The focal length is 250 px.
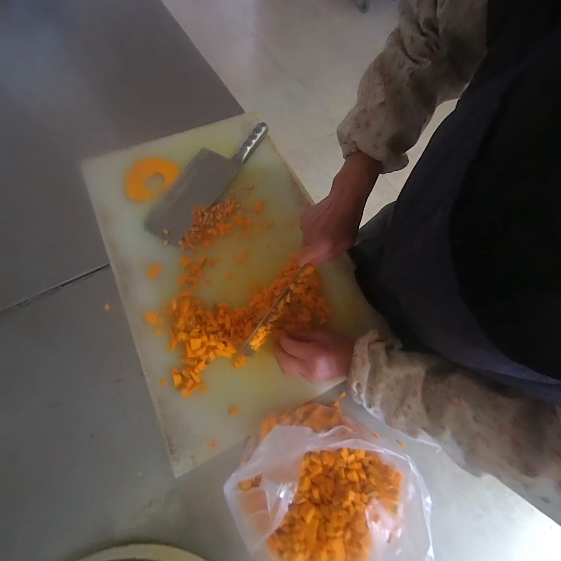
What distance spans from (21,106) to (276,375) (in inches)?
55.10

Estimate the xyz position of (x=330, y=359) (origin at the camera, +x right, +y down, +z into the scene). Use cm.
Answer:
(6.3, 10.1, 32.8)

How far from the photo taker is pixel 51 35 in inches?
35.87

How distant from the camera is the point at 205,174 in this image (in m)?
0.496

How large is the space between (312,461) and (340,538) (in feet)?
0.254

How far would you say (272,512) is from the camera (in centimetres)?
23.1

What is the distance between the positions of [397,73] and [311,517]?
504 mm

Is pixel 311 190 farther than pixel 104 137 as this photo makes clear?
Yes

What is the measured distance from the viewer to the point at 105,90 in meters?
1.097

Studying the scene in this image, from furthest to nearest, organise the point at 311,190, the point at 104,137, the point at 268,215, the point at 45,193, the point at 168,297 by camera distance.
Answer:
the point at 311,190
the point at 104,137
the point at 45,193
the point at 268,215
the point at 168,297

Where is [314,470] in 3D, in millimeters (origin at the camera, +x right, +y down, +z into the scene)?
(41, 233, 315)

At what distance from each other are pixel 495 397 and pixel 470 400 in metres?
0.022

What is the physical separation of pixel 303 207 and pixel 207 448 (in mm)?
413

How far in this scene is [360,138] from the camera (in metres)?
0.281

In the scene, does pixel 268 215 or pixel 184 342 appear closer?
pixel 184 342

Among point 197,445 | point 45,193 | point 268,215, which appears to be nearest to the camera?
point 197,445

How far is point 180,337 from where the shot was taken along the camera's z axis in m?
0.372

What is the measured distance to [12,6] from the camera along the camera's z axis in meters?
0.834

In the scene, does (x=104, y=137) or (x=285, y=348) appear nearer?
(x=285, y=348)

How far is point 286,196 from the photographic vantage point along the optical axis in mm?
495

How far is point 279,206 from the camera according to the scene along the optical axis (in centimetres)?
48.7

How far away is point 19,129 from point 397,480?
1.563 metres

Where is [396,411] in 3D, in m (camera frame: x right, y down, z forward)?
(0.135, 0.152, 0.299)
